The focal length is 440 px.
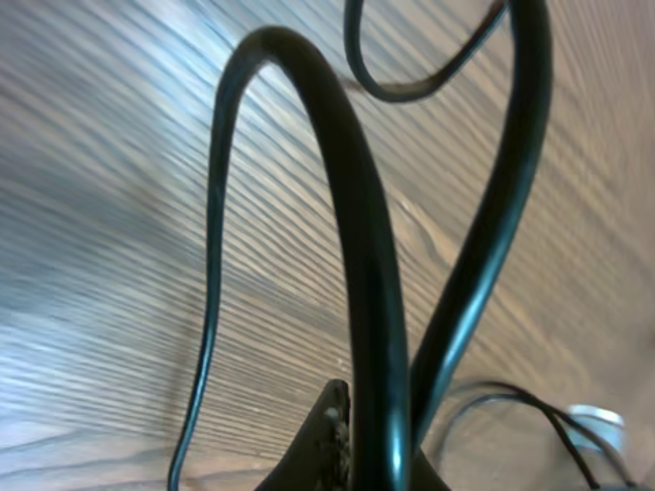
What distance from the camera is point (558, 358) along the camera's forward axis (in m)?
0.391

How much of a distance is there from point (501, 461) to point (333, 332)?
0.295 m

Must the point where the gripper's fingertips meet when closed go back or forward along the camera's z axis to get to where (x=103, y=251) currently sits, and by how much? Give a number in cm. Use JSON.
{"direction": "forward", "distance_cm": 7.0}

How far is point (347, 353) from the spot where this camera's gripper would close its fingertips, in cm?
15.6

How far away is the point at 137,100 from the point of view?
0.151 m

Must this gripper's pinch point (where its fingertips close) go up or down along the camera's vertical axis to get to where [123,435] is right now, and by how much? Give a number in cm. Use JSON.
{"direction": "down", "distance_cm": 5.0}

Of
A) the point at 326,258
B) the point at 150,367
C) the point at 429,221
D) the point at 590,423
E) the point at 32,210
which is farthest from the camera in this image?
the point at 590,423

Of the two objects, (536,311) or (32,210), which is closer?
(32,210)

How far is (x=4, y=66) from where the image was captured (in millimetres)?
132

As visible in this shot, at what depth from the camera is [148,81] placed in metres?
0.150

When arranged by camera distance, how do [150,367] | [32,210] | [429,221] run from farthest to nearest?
[429,221] > [150,367] > [32,210]

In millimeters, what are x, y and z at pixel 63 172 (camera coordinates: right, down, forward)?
(-85, -24, 150)

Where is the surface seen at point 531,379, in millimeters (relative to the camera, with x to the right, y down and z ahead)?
(182, 120, 380)

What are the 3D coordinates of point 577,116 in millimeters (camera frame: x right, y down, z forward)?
(158, -81, 267)

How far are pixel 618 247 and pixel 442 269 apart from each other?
0.212 meters

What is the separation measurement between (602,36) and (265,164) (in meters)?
0.219

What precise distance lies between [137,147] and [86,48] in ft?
0.107

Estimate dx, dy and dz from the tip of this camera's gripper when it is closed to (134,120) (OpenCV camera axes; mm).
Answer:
(-71, -76, 58)

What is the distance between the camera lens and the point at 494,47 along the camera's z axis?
0.213 m

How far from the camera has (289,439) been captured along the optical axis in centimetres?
25.5

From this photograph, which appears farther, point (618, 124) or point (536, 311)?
point (536, 311)

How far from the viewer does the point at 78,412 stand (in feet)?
0.611

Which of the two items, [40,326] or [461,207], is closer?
[40,326]

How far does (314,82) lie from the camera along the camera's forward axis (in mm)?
63

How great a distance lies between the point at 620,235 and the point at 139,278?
1.212 feet

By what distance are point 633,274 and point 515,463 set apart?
0.223 metres

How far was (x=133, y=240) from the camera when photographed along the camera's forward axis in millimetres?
169
